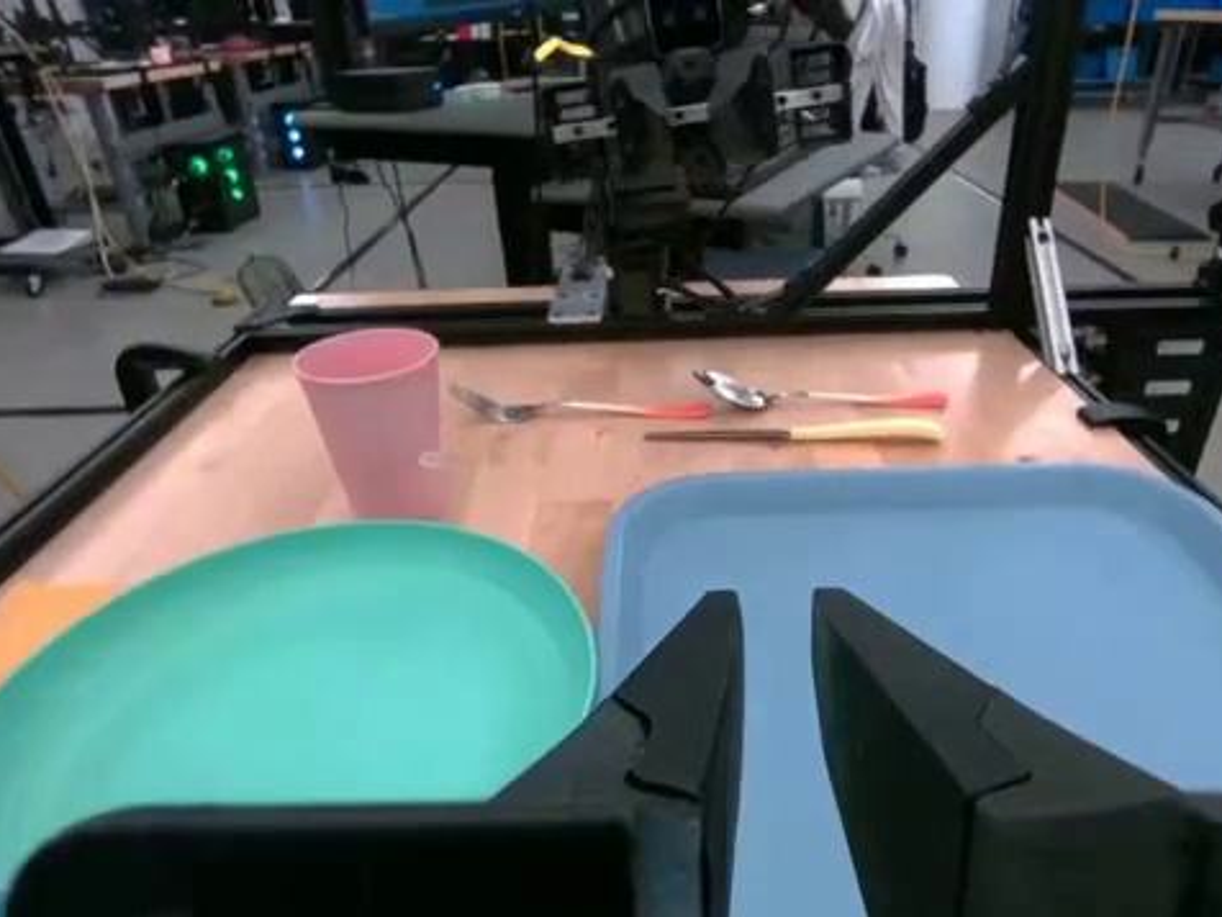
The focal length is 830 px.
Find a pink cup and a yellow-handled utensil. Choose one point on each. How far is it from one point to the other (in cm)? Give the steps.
Pink cup: at (373, 450), depth: about 46.4 cm
Yellow-handled utensil: at (881, 427), depth: about 59.8 cm
Offset across the image: about 31.5 cm
Depth offset = 59.8 - 46.4 = 13.4 cm
Distance = sqrt(offset across the image^2 + depth offset^2) = sqrt(31.5^2 + 13.4^2) = 34.2 cm
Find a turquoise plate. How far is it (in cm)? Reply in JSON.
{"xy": [352, 663], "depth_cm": 40.7}
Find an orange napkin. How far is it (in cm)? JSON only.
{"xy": [37, 607], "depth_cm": 43.5}
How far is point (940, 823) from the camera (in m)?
0.06
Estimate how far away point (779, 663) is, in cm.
40.0
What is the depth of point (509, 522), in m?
0.52
